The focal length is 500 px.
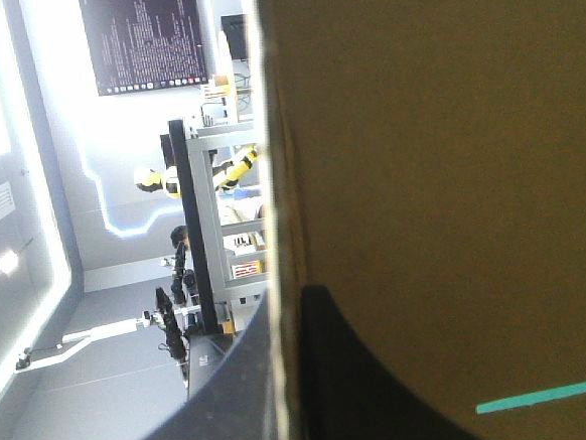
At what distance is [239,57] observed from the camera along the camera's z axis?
3457 millimetres

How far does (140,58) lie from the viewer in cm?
408.2

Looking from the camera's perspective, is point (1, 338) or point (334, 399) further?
point (1, 338)

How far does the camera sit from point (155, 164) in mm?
4419

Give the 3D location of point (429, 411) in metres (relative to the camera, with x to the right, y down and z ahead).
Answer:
(0.018, 0.026, 0.069)

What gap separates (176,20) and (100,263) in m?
2.316

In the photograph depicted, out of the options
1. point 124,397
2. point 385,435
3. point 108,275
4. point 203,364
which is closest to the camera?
point 385,435

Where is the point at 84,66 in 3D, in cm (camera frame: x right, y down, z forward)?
(-172.3, -126.7, 407.2)

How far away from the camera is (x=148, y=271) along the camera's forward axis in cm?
475.8

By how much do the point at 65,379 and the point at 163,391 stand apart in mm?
771

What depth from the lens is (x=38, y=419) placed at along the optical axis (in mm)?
3401

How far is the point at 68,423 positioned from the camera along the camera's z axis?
3.358m

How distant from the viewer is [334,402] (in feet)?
0.238

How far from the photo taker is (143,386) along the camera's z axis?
11.848 feet

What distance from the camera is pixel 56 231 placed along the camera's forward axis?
14.157ft

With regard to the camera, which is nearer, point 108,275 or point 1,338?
point 1,338

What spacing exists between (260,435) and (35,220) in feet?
14.925

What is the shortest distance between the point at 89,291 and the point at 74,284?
0.796ft

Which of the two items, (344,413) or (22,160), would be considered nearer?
(344,413)

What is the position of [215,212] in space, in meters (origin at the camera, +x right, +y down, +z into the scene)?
(-0.233, -0.022, 1.507)

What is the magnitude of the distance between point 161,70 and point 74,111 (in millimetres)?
820

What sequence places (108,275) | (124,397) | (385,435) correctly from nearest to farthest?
(385,435)
(124,397)
(108,275)

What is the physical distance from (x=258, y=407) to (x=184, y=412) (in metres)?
0.010
